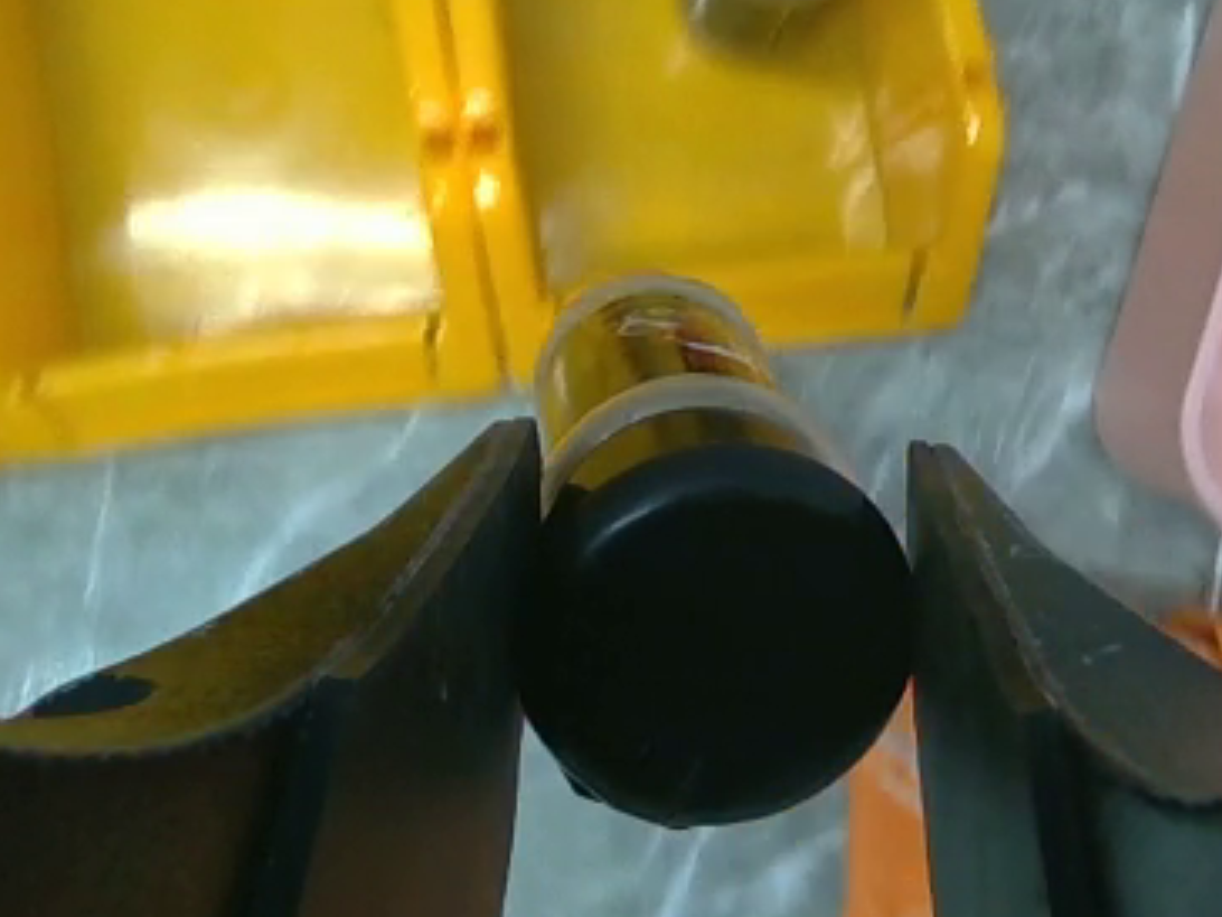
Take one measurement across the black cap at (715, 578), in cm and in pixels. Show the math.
Real size ≈ 3.7 cm
Endpoints: (715, 445), (715, 821)
Apparent size = 821 - 445 = 376 px
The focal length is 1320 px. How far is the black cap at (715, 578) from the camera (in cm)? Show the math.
Depth = focal length · real size / apparent size = 1320 · 3.7 / 376 = 13.0 cm
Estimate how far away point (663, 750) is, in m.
0.125
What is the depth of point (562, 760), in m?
0.126
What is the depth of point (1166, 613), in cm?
38.9
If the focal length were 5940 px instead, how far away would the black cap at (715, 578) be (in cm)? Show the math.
Depth = focal length · real size / apparent size = 5940 · 3.7 / 376 = 58.5 cm
